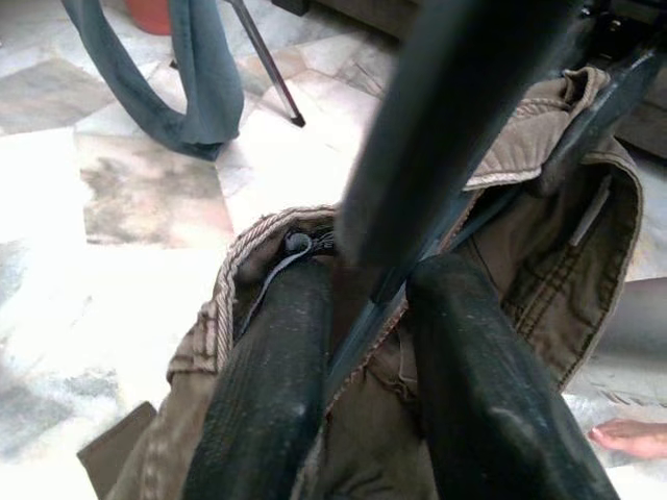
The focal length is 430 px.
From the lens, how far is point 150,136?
1.046 metres

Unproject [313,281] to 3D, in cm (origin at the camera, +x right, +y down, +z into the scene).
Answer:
(-0.4, 0.7, 8.2)

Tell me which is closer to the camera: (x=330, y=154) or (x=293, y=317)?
(x=293, y=317)

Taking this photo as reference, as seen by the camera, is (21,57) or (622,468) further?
(21,57)

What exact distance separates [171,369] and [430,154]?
0.077 m

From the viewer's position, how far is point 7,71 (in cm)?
108.6

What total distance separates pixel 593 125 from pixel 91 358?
35.26 inches

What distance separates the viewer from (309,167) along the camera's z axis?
1.091 metres

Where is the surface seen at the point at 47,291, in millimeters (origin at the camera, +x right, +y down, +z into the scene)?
(-591, 98, 849)

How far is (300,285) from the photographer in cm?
7.9

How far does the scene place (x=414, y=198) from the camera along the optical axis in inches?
3.07

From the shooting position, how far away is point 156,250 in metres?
0.919

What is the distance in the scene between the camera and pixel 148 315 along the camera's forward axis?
0.850 metres

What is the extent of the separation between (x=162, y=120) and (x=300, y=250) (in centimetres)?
103.1

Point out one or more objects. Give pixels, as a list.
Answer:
- dark hanger (437, 240)

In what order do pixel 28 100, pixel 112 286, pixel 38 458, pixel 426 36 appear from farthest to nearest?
pixel 28 100 > pixel 112 286 > pixel 38 458 > pixel 426 36

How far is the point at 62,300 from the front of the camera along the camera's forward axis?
0.843m

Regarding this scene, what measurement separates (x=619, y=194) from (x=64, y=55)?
1.387 m
